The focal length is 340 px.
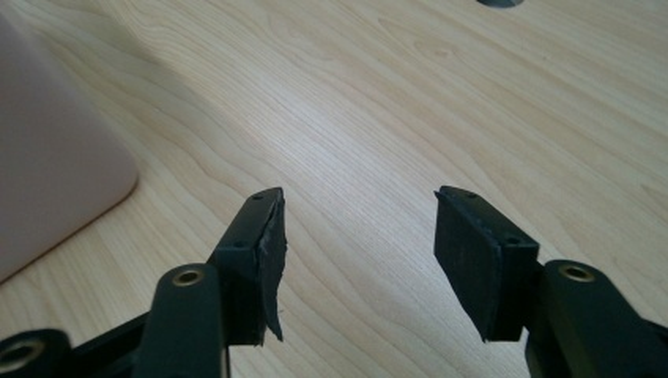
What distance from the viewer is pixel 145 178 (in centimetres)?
21.5

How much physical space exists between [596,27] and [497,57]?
3.51 inches

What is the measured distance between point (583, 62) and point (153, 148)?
313 mm

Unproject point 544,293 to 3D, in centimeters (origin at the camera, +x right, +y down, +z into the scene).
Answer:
(4.1, 2.0, 6.5)

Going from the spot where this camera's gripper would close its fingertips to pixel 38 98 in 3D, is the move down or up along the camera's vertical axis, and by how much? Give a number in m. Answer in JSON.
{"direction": "up", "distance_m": 0.045}

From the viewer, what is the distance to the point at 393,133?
0.742 feet

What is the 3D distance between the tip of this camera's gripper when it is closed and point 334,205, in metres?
0.090

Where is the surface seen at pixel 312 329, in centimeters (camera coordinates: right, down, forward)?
(-1.0, 7.0, 16.9)

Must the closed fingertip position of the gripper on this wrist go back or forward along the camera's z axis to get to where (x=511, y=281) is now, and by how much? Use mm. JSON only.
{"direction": "back", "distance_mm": 42}

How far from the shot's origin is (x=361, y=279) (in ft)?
0.593

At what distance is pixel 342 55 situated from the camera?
0.262m

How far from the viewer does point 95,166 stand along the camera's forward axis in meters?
0.181

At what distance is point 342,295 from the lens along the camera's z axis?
0.580 feet

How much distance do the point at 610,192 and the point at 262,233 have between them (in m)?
0.217

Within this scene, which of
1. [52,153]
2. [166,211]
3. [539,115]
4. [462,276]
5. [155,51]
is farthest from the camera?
[155,51]

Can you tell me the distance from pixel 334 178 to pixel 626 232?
0.166 m

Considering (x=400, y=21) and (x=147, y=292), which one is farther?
(x=400, y=21)

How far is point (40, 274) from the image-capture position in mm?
187

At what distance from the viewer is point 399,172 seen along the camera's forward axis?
0.694 ft

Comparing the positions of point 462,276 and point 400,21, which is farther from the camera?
point 400,21

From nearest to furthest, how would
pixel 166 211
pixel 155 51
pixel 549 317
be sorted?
pixel 549 317 < pixel 166 211 < pixel 155 51

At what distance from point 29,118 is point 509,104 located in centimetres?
26.9

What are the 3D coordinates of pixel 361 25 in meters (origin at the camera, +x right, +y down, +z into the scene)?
(0.023, -0.133, 0.279)

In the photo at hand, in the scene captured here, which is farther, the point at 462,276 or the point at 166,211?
the point at 166,211

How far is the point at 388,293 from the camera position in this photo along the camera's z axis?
6.96 inches

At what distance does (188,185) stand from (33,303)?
98 millimetres

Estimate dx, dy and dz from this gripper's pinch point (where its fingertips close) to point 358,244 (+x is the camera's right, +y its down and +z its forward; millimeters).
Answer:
(5, 25, 78)
